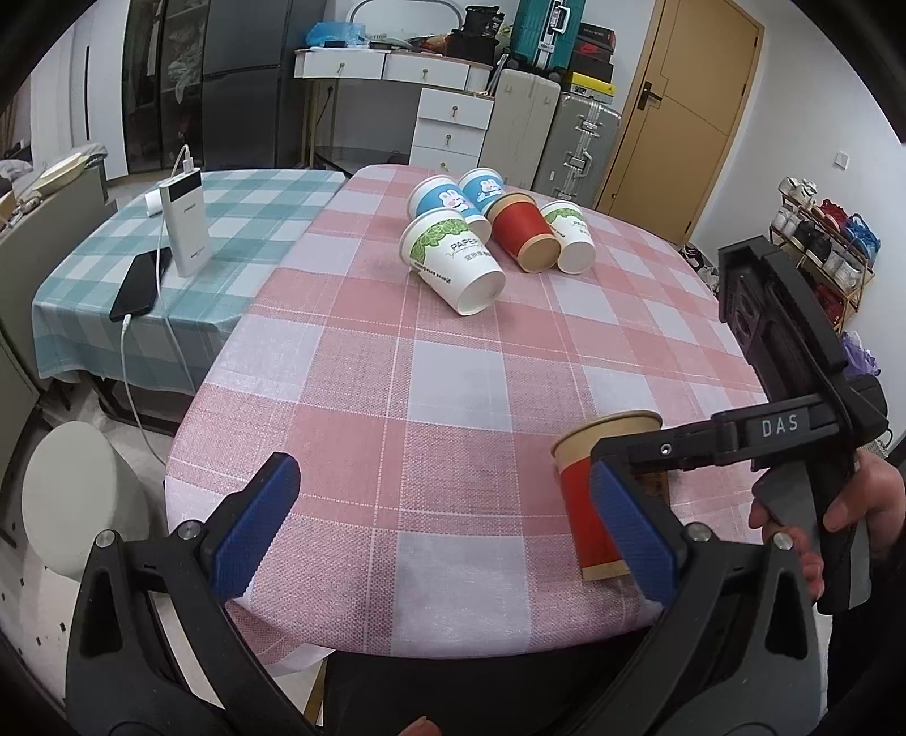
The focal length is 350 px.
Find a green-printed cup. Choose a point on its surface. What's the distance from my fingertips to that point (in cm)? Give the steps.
Where the fingertips would meet: pixel (443, 448), depth ~ 13.1 cm
Green-printed cup: pixel (453, 261), depth ~ 31.5 cm
Forward = object depth - fingertip depth = 31.5 - 13.1 = 18.4 cm
Right of the fingertips ~ 0.9 cm
Down from the fingertips ~ -12.4 cm
Total distance = sqrt(forward**2 + right**2 + down**2) = sqrt(18.4**2 + 0.9**2 + (-12.4)**2) = 22.2 cm
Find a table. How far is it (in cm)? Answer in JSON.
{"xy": [453, 397], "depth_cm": 27.5}
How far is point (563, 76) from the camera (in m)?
1.413
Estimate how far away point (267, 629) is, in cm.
13.1
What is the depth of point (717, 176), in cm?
211.8
